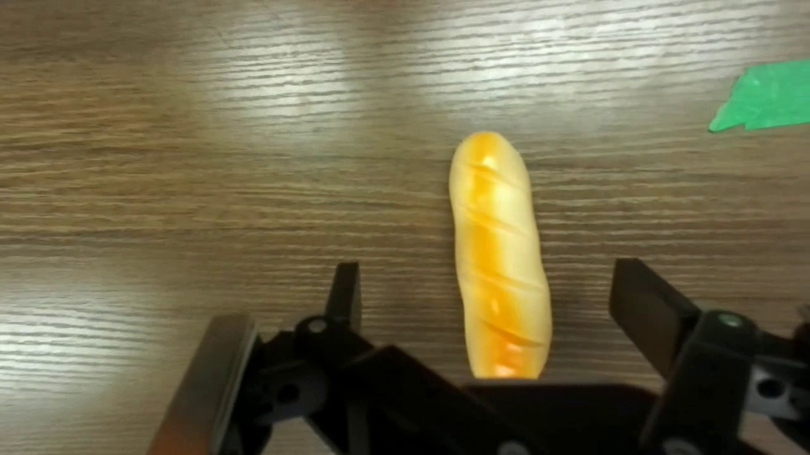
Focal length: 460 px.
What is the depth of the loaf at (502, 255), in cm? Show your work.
Real size ≈ 3.5 cm
Opposite edges: (455, 262), (540, 251)
Apparent size = √((540 - 455)² + (262 - 251)²) = 86 px
Depth = focal length × real size / apparent size = 460 × 3.5 / 86 = 18.7 cm
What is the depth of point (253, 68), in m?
0.21
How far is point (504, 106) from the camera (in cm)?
20.1
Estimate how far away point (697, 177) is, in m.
0.20
